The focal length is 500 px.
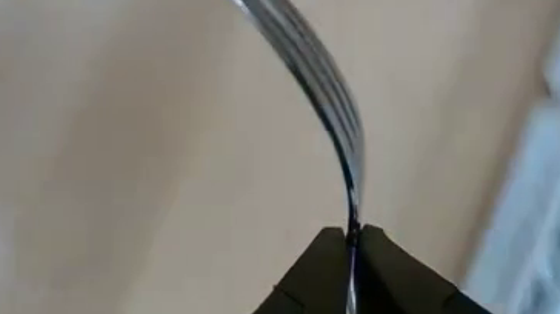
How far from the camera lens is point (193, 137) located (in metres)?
0.202

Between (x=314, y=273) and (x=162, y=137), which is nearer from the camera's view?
(x=314, y=273)

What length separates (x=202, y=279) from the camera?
8.45 inches

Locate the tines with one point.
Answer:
(353,217)

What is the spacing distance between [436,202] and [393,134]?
0.051 m

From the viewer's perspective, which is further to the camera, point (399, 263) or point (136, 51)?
point (136, 51)

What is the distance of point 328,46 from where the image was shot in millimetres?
224

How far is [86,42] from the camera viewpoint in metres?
0.178

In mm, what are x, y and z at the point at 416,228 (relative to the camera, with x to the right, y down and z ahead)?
(74, 39, 268)

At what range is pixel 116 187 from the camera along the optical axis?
7.54 inches

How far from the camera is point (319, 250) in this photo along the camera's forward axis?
0.092m

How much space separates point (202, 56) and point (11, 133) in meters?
0.074

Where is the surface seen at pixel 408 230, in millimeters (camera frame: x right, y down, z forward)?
(69, 39, 265)

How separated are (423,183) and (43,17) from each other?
19.3 centimetres

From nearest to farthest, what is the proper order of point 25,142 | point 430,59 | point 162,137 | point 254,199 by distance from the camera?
point 25,142, point 162,137, point 254,199, point 430,59

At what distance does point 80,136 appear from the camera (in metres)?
0.183

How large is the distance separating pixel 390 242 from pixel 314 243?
0.015 meters

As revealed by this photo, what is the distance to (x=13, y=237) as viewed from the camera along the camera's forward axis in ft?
0.583
